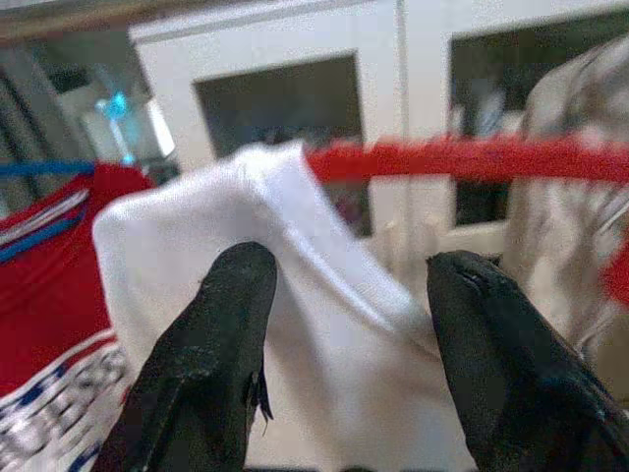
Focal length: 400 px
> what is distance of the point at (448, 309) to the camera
That's 8.6 cm.
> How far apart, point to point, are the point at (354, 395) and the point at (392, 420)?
approx 1.3 cm
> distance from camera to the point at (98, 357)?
The point at (98, 357) sits about 34.6 cm away.
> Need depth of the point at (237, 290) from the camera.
Roughly 9.0 cm.
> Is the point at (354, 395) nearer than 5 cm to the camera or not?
no
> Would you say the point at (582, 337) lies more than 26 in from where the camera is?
no
